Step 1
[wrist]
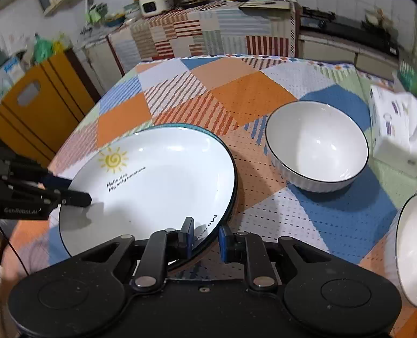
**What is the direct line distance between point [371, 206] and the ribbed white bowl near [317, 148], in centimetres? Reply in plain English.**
They're about 10.2 centimeters apart.

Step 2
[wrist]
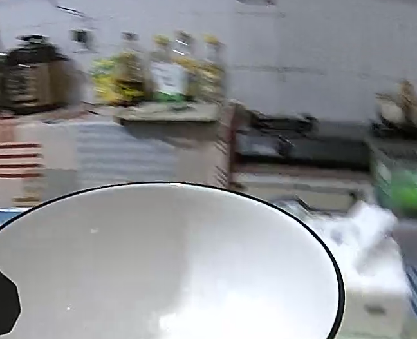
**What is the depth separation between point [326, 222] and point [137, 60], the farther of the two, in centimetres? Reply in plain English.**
It's 124.7 centimeters deeper.

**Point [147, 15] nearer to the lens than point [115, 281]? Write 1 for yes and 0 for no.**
0

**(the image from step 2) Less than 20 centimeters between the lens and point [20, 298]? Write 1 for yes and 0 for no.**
1

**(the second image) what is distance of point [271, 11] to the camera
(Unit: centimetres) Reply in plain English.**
About 165.2 centimeters from the camera.

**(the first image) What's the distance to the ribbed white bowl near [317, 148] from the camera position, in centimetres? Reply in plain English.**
The ribbed white bowl near [317, 148] sits about 22.9 centimeters away.

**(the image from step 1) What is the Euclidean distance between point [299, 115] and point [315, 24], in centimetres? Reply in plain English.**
Roughly 106.1 centimeters.

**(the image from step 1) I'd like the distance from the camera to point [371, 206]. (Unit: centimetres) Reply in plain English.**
That's 18.0 centimeters.

